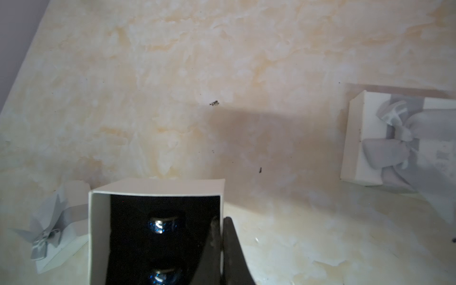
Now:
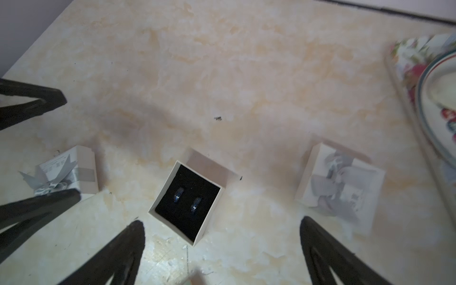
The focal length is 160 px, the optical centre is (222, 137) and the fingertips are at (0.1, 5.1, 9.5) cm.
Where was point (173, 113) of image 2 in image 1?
[162, 113]
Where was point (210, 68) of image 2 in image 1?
[191, 46]
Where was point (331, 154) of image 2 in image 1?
[384, 103]
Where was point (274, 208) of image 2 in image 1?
[315, 198]
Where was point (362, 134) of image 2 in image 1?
[421, 61]
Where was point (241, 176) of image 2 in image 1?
[260, 168]
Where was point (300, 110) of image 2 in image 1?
[319, 58]
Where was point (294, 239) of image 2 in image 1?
[355, 235]
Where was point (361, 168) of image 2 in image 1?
[441, 110]
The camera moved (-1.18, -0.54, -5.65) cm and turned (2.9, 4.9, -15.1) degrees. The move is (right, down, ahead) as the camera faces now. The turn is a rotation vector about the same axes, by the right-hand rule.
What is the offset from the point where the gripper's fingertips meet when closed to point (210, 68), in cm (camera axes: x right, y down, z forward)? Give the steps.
Match in image 1: (191, 46)
Lens distortion: small
Corrected for the turn = (191, 46) rotated by (-2.9, -4.9, 15.1) degrees = (201, 49)
Disparity in y = 49 - 68 = -19 px
Pixels from centre = 49 - 137 = -88 px
Depth = (focal length * move down - pixels from centre * move ahead) / disparity = (160 * (-0.54) - (-88) * (-5.65)) / (-19) = (-86.4 - 497.2) / (-19) = -583.6 / (-19) = 30.7 cm
Right of the camera ~ -2.3 cm
Down from the camera ~ -12.3 cm
From the fingertips = (right, down, depth) - fingertips = (-2.3, -12.3, 30.7) - (0.1, 5.1, 9.5) = (-2.4, -17.4, 21.2) cm
Is that point where the fingertips would close? no
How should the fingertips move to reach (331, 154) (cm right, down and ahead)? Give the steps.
Match in image 1: (384, 103)
Lens distortion: small
Corrected for the turn = (384, 103) rotated by (-2.9, -4.9, 15.1) degrees = (360, 152)
Disparity in x = 360 - 331 = 29 px
Pixels from centre = 360 - 222 = 138 px
Depth = (focal length * move right - pixels from centre * move ahead) / disparity = (160 * (-1.18) - 138 * (-5.65)) / 29 = (-188.8 - (-779.7)) / 29 = 590.9 / 29 = 20.4 cm
Right of the camera = (x - centre x) * depth / focal length = (331 - 222) * 20.4 / 160 = 13.9 cm
Down from the camera = (y - centre y) * depth / focal length = (154 - 137) * 20.4 / 160 = 2.2 cm
From the fingertips = (right, down, depth) - fingertips = (13.9, 2.2, 20.4) - (0.1, 5.1, 9.5) = (13.8, -2.9, 10.9) cm
Is that point where the fingertips would close? no
